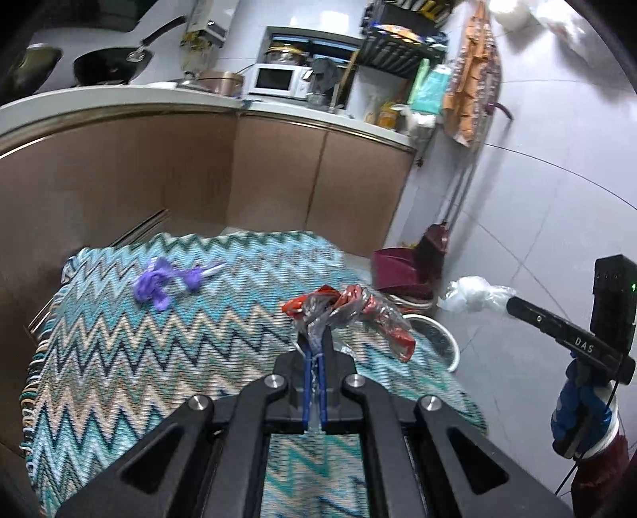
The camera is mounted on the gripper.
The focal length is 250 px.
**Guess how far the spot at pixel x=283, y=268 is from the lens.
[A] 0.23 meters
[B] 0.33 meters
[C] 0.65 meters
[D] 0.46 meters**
D

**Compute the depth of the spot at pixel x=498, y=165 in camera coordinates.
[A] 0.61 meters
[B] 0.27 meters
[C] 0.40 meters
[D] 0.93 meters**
A

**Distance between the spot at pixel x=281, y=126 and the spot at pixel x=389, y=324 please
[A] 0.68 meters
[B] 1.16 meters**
B

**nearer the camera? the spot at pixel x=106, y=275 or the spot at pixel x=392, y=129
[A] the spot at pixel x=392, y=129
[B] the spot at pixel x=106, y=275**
B

